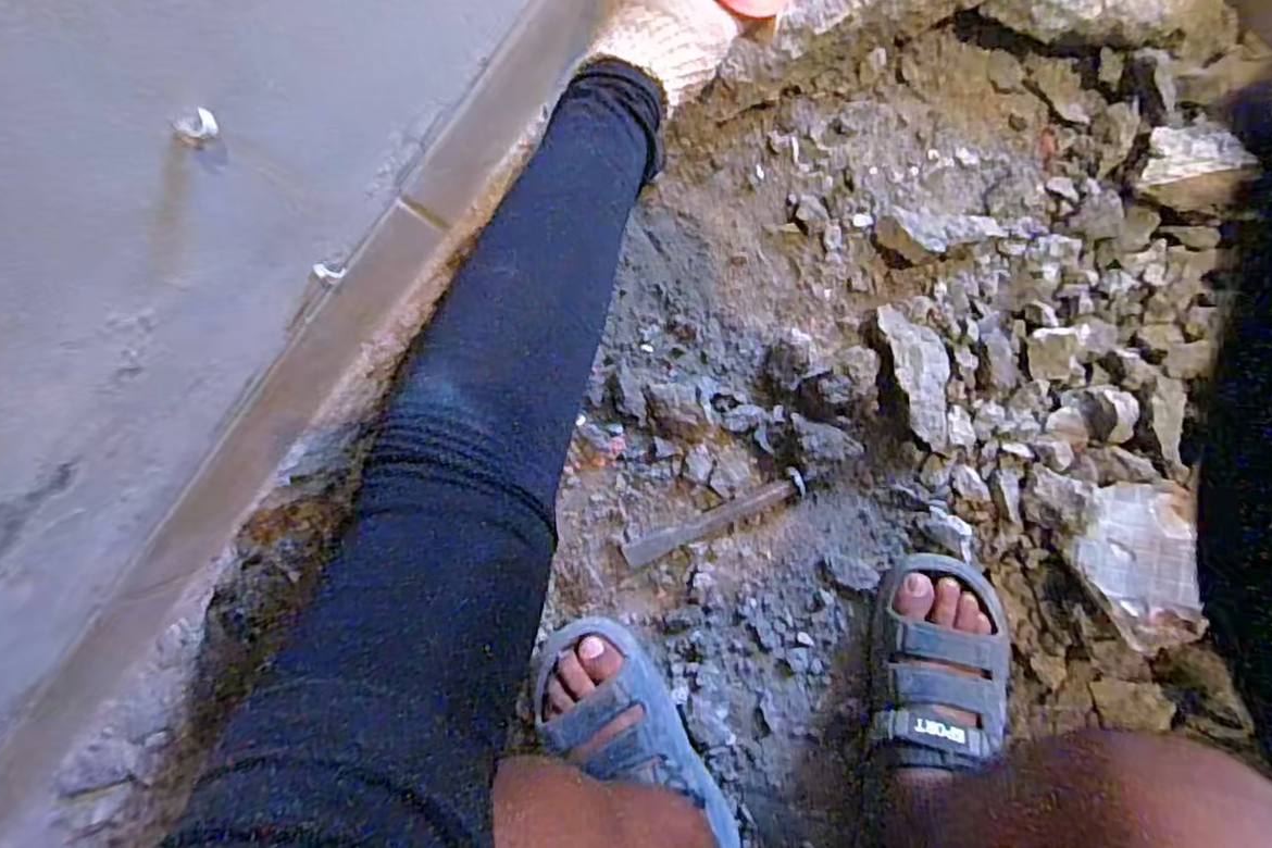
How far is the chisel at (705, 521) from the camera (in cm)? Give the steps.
Opposite edges: (624, 560), (803, 478)
Real size ~ 17.2 cm
Apparent size = sqrt((803 - 624)**2 + (560 - 478)**2) = 197 px
Focal length ~ 720 px
Depth = focal length * real size / apparent size = 720 * 17.2 / 197 = 62.9 cm
